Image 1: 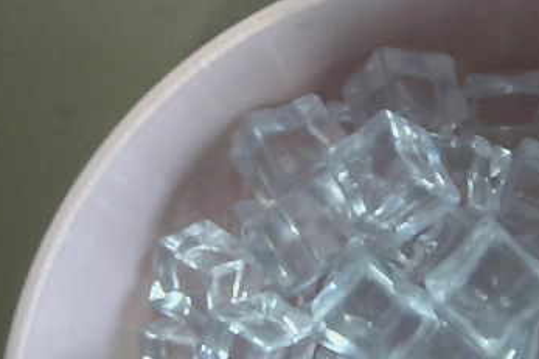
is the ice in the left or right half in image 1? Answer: Right
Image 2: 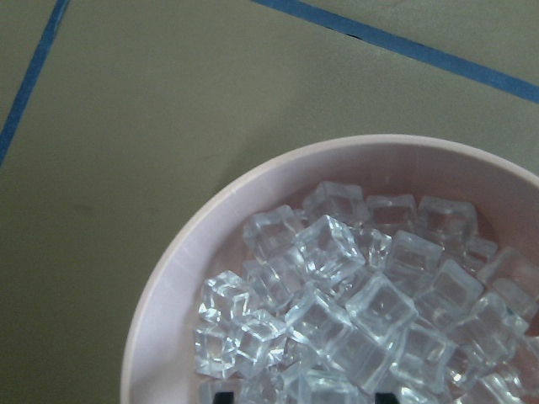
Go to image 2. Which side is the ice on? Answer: Right
